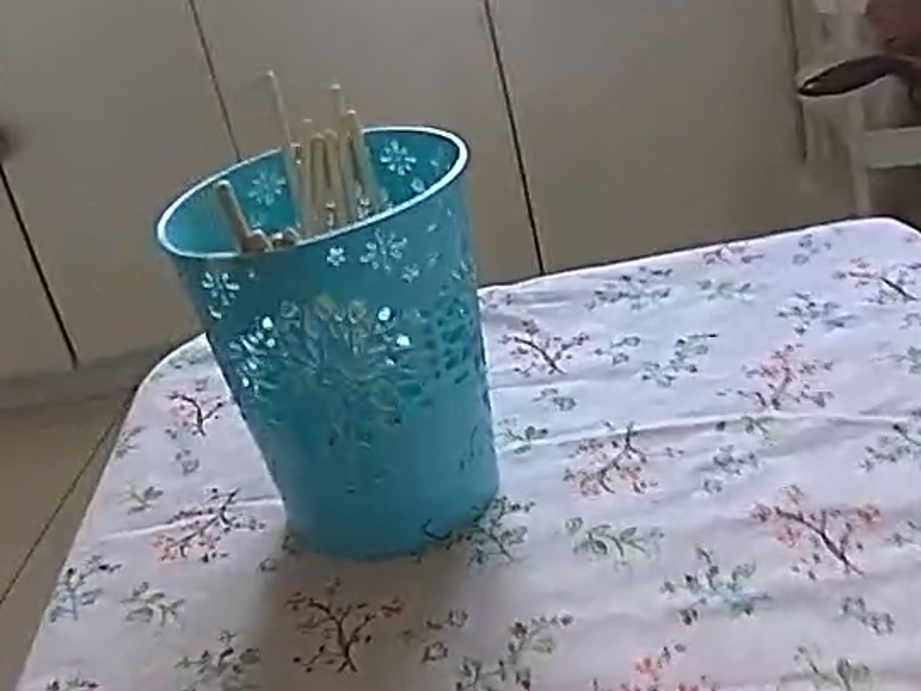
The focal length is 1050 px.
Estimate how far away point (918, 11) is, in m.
0.986
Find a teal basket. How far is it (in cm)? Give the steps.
Pixel: (351, 351)
Endpoints: (230, 389), (478, 315)
Apparent span = sqrt((478 - 230)**2 + (389 - 315)**2) = 259 px
Physical span ~ 10.4 cm
Depth = focal length * physical span / apparent span = 1050 * 10.4 / 259 = 42.2 cm
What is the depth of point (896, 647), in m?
0.338
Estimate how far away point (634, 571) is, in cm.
41.1
